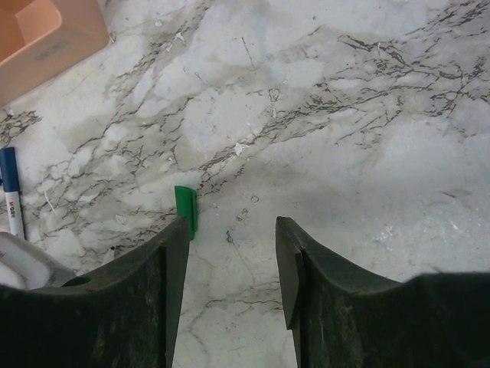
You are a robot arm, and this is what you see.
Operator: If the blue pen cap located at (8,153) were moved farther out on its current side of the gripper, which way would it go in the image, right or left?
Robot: left
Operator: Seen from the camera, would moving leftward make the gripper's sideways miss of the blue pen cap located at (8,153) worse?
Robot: no
